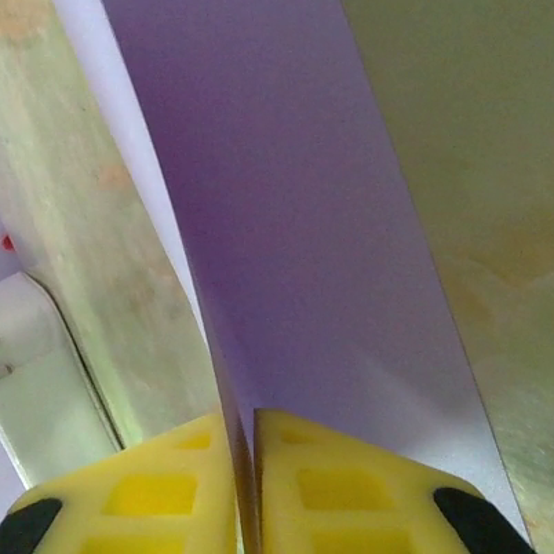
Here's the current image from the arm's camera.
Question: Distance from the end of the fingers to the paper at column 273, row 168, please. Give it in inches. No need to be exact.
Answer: 2 in

